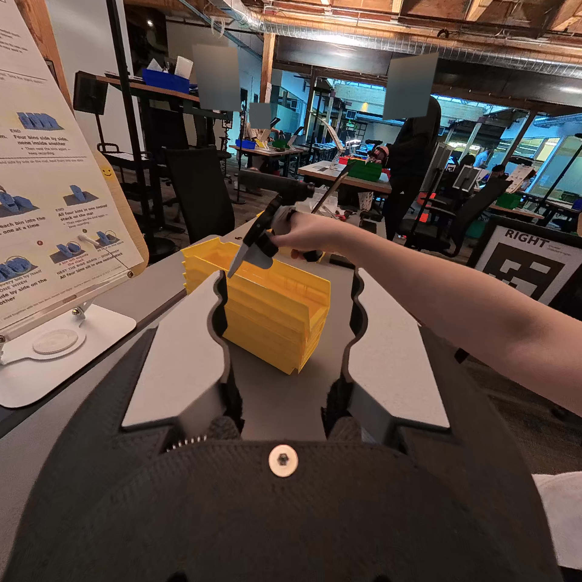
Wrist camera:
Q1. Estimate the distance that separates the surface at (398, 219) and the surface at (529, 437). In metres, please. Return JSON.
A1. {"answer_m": 1.727}

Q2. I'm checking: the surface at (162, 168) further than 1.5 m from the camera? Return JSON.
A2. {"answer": true}

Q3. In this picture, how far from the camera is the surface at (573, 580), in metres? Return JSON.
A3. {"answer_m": 0.283}

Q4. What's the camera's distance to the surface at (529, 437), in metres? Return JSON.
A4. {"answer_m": 1.308}

